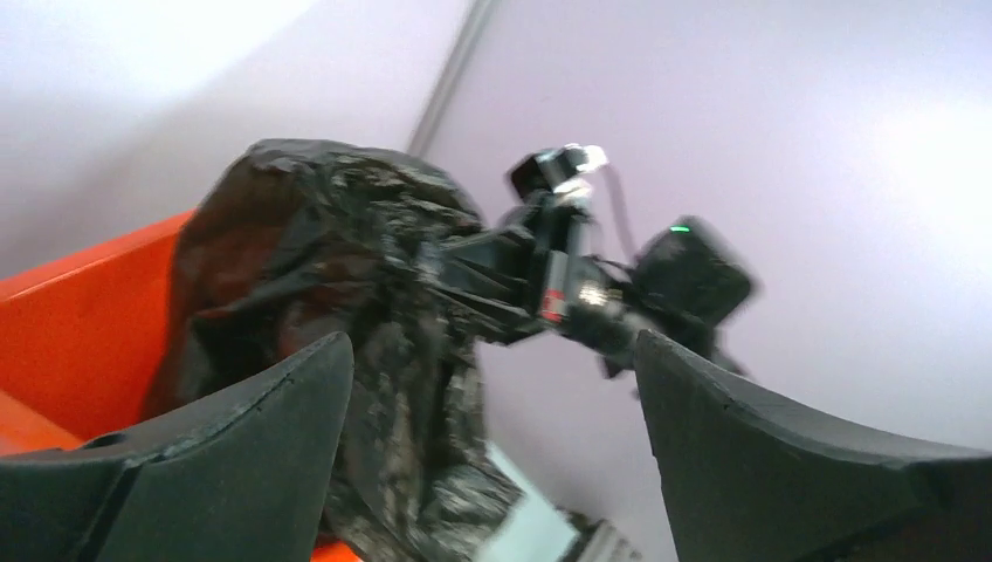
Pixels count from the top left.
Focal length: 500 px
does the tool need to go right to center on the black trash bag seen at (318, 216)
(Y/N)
N
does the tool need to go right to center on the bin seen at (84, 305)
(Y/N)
N
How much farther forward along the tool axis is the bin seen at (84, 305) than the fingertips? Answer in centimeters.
15.4cm
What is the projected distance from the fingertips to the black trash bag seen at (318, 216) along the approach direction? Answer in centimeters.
13.1cm
